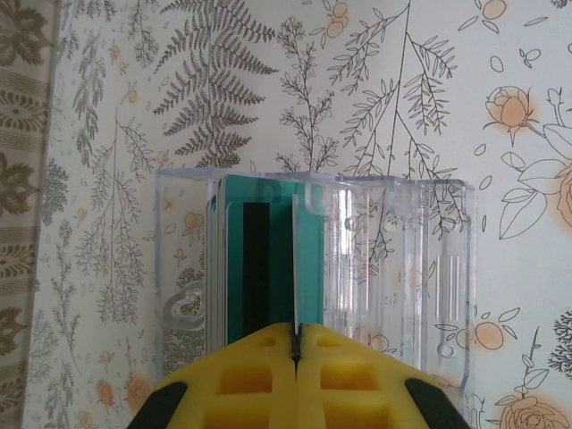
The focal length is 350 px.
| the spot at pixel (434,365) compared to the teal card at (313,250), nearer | The teal card at (313,250). |
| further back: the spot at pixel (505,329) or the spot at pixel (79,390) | The spot at pixel (79,390). |
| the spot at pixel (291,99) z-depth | 0.205 meters. |
